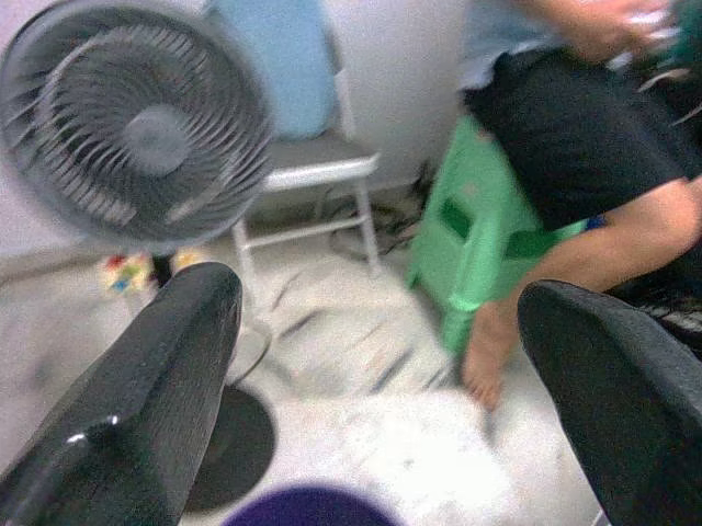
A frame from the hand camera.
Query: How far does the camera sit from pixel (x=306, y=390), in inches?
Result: 39.5 in.
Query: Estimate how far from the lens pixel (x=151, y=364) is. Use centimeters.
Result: 6.2 cm.
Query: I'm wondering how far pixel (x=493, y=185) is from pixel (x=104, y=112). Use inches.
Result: 30.6 in.
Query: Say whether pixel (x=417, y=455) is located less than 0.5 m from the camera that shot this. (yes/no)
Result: No.
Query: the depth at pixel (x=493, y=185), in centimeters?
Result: 98.3 cm.
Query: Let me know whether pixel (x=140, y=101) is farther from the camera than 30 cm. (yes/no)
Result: Yes.
